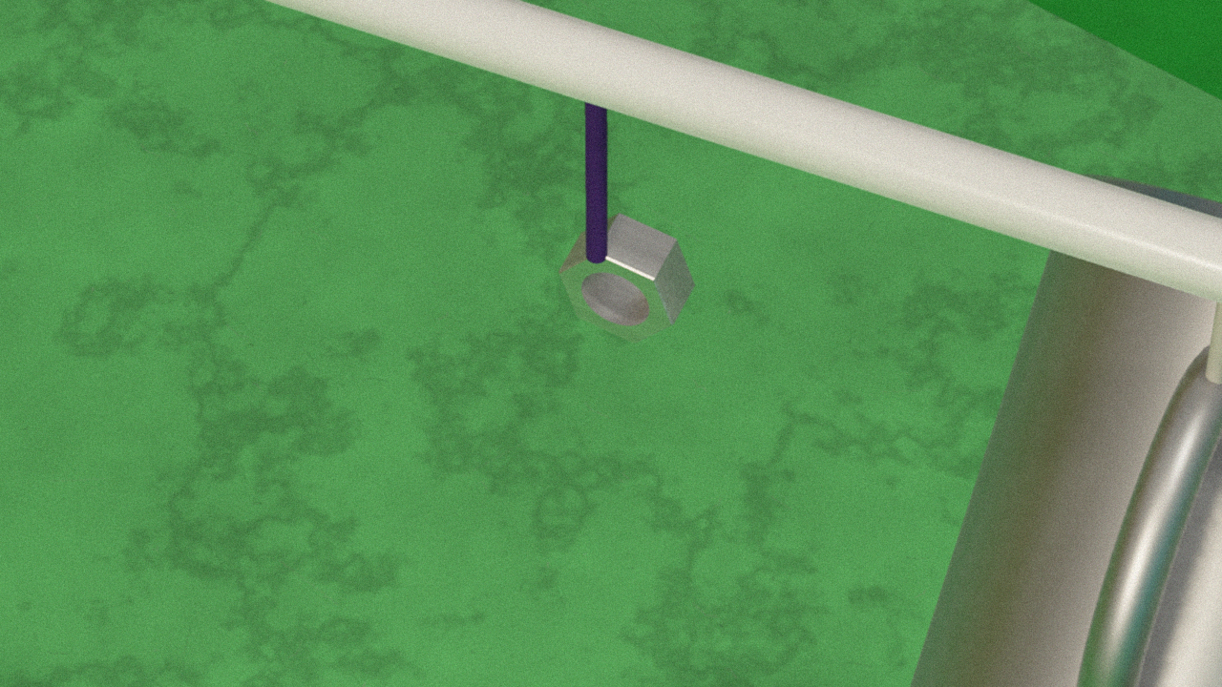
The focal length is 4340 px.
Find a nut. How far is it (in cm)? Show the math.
Pixel: (629, 281)
Edge pixels: (570, 251), (683, 304)
Size in the image = sqrt((683 - 570)^2 + (304 - 251)^2) = 125 px
Physical size: about 2.2 cm
Depth = focal length * physical size / size in the image = 4340 * 2.2 / 125 = 76.4 cm
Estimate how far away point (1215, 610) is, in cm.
73.4
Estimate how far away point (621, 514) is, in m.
1.136
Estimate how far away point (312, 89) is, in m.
1.237
